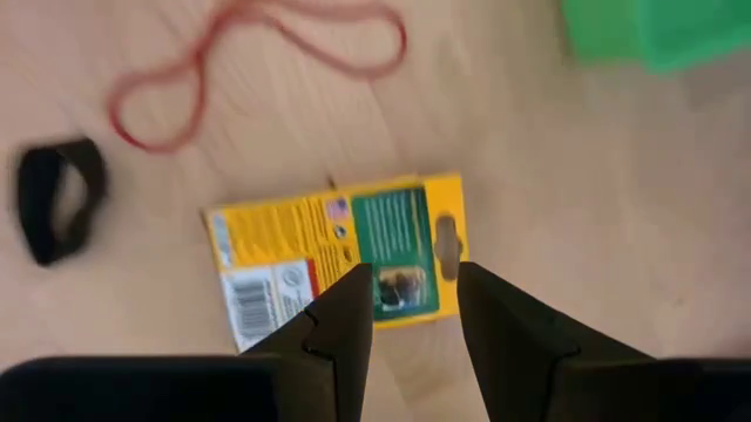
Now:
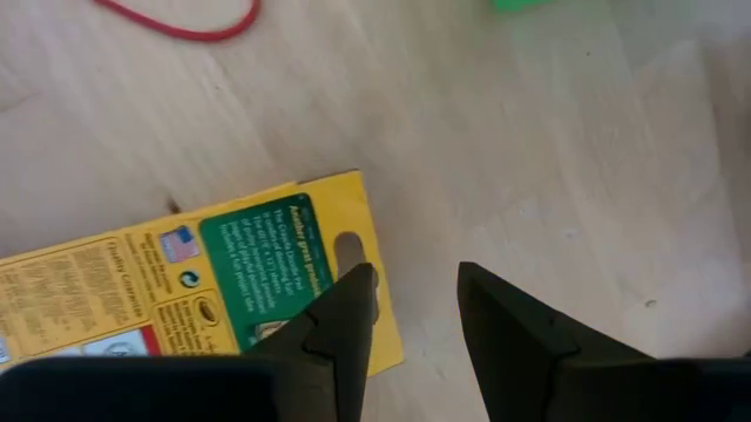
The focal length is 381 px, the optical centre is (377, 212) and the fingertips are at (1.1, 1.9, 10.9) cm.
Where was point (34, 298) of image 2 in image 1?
[250, 231]
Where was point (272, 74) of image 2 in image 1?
[406, 100]
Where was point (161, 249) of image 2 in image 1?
[326, 211]
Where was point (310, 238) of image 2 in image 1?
[421, 216]
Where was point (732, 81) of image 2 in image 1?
out of view
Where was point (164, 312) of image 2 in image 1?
[322, 251]
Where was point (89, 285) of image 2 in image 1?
[281, 228]
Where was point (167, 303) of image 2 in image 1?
[324, 245]
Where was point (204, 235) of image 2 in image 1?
[353, 205]
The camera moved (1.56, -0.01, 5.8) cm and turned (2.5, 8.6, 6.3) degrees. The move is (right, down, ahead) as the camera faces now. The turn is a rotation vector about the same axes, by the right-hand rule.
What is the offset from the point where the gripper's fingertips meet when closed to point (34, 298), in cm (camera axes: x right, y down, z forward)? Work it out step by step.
In image 1: (250, 231)
Lens distortion: small
With the camera's turn undone = (250, 231) rotated by (-2.5, -8.6, -6.3) degrees = (186, 268)
Parallax in x = 186 - 34 = 152 px
Pixels from centre = 186 - 377 = -191 px
Depth = (focal length * move right - pixels from centre * move ahead) / parallax = (381 * 1.56 - (-191) * 5.8) / 152 = (594.36 - (-1107.8)) / 152 = 1702.16 / 152 = 11.2 cm
Right of the camera = (x - centre x) * depth / focal length = (34 - 377) * 11.2 / 381 = -10.1 cm
Down from the camera = (y - centre y) * depth / focal length = (298 - 212) * 11.2 / 381 = 2.5 cm
Offset = (right, down, depth) - fingertips = (-10.1, 2.5, 11.2) - (1.1, 1.9, 10.9) = (-11.2, 0.6, 0.3) cm
Between the fingers? no
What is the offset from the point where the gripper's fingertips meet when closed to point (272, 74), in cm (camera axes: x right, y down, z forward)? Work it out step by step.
In image 1: (406, 100)
Lens distortion: small
With the camera's turn undone = (406, 100) rotated by (-2.5, -8.6, -6.3) degrees = (337, 118)
Parallax in x = 337 - 272 = 65 px
Pixels from centre = 337 - 377 = -40 px
Depth = (focal length * move right - pixels from centre * move ahead) / parallax = (381 * 1.56 - (-40) * 5.8) / 65 = (594.36 - (-232)) / 65 = 826.36 / 65 = 12.7 cm
Right of the camera = (x - centre x) * depth / focal length = (272 - 377) * 12.7 / 381 = -3.5 cm
Down from the camera = (y - centre y) * depth / focal length = (74 - 212) * 12.7 / 381 = -4.6 cm
Offset = (right, down, depth) - fingertips = (-3.5, -4.6, 12.7) - (1.1, 1.9, 10.9) = (-4.6, -6.5, 1.8) cm
Between the fingers? no
